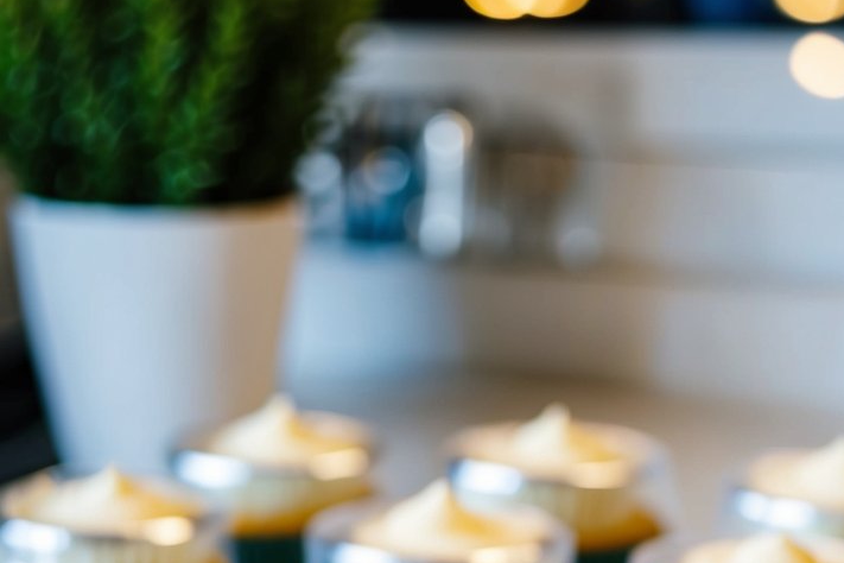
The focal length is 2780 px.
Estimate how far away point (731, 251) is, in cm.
142.7
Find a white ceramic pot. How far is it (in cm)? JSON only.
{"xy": [152, 317], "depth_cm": 109.3}
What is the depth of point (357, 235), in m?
1.445
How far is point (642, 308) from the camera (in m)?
1.424
